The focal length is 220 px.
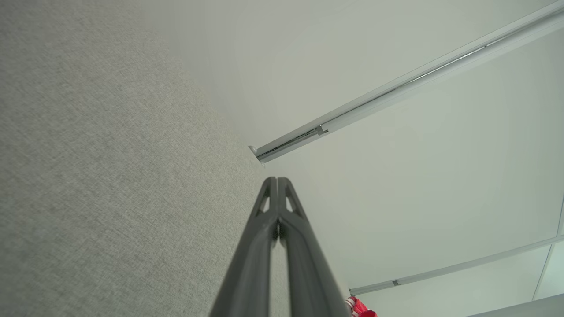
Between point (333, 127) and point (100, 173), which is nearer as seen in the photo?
point (100, 173)

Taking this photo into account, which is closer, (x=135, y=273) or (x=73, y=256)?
(x=73, y=256)

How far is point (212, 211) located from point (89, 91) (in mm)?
163

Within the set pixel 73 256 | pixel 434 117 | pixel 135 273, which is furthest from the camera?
pixel 434 117

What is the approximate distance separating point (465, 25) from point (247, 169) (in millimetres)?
716

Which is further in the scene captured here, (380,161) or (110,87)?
(380,161)

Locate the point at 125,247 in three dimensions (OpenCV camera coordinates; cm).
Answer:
(-11.6, 5.9, 15.7)

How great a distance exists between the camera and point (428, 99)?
0.671 m

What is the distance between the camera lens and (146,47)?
0.946 feet

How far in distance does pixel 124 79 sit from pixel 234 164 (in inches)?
7.07

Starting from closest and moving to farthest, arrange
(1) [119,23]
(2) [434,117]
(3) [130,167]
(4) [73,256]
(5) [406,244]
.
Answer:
1. (4) [73,256]
2. (3) [130,167]
3. (1) [119,23]
4. (2) [434,117]
5. (5) [406,244]

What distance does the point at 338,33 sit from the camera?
0.595 m

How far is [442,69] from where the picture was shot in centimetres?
63.1

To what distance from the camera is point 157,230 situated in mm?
185

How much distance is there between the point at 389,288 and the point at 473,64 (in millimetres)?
1195

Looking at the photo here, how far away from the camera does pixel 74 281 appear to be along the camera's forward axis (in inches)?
4.90

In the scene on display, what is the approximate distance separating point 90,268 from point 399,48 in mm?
777

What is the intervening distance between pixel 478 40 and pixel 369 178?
52.5 cm

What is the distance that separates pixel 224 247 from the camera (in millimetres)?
244

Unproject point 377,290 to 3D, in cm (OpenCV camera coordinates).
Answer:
(57.1, 73.3, 126.6)

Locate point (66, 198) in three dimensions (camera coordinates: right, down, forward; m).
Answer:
(-0.143, 0.020, 0.138)

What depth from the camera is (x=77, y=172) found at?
0.149 metres

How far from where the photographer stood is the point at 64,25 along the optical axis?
18.8cm
